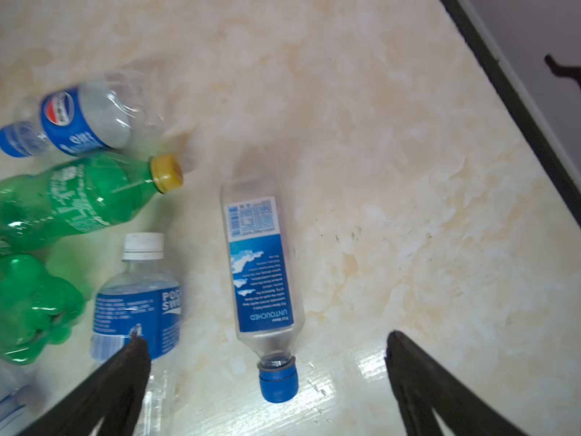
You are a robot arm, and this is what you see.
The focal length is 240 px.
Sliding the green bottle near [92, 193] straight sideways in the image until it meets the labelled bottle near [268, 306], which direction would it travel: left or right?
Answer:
right
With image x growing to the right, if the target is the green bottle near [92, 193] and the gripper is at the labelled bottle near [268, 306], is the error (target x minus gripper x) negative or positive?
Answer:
negative
